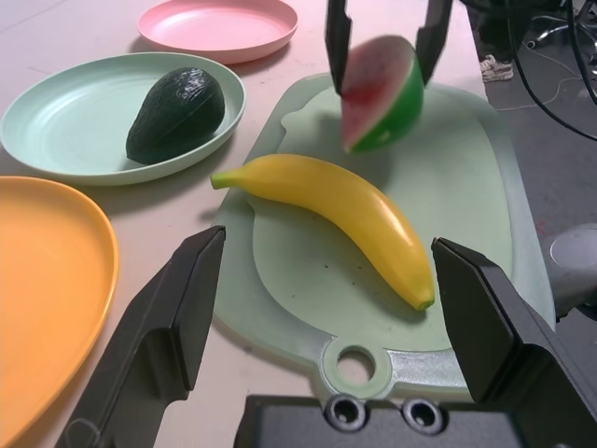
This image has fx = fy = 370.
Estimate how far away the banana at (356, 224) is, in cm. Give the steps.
Physical size ≈ 14.0 cm
Endpoints: (251, 161), (429, 267)
Apparent size = √((429 - 251)² + (267 - 161)²) = 207 px
Distance from the camera = focal length · physical size / apparent size = 370 · 14.0 / 207 = 25.0 cm
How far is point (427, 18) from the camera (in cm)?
28.5
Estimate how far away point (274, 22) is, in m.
0.52
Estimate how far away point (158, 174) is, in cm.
27.4
